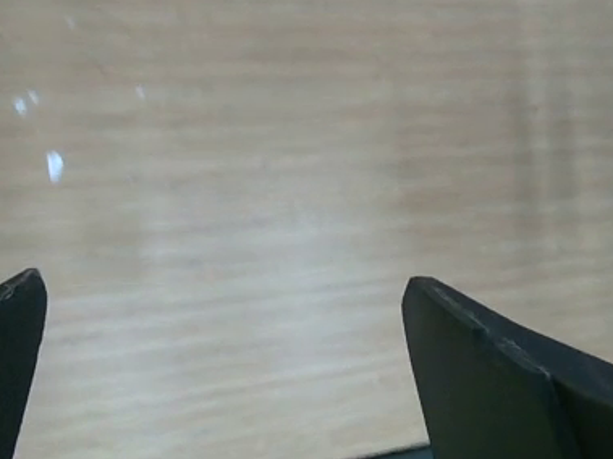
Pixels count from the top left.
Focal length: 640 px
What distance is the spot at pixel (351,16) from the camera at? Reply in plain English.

The distance between the lens and the spot at pixel (351,16) is 44.9 cm.

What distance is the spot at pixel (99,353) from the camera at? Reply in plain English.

The distance between the lens and the spot at pixel (99,353) is 39.1 cm.

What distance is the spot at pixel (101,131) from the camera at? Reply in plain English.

The distance between the lens and the spot at pixel (101,131) is 38.6 cm.

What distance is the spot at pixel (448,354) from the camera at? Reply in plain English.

The distance between the lens and the spot at pixel (448,354) is 12.5 cm.

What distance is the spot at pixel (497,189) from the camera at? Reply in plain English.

The distance between the lens and the spot at pixel (497,189) is 50.2 cm.

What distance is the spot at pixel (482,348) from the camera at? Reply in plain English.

The distance between the lens and the spot at pixel (482,348) is 10.8 cm.

